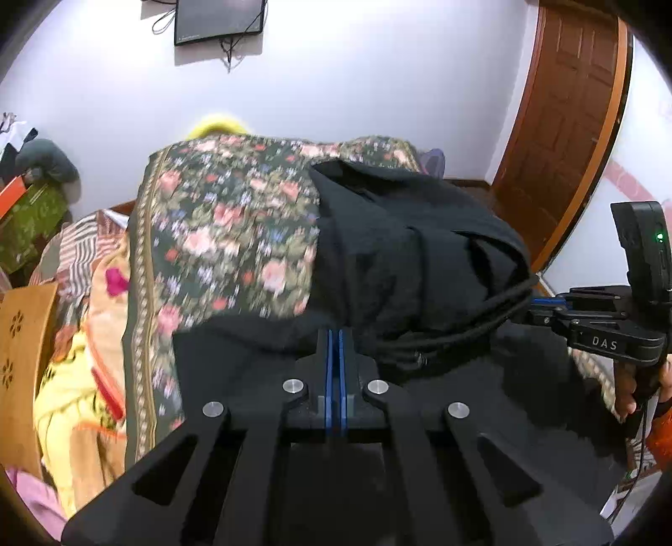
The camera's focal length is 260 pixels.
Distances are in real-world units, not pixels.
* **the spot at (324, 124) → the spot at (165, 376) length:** 135.2 centimetres.
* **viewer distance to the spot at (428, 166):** 133.8 centimetres.
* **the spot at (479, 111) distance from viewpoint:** 141.7 centimetres.
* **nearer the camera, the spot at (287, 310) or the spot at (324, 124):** The spot at (287, 310).
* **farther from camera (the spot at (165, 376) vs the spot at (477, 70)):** The spot at (477, 70).
